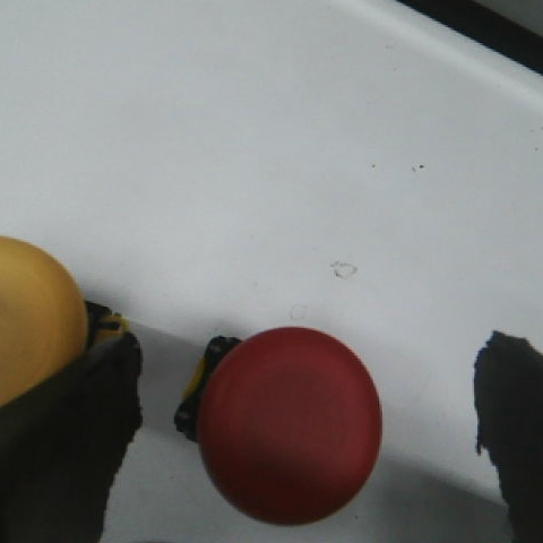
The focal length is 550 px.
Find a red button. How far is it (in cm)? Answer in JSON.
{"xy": [291, 427], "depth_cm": 11.4}
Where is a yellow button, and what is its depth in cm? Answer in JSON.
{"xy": [16, 302], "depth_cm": 10.7}
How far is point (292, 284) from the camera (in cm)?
19.7
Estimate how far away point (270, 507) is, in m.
0.110
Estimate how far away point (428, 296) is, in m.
0.209
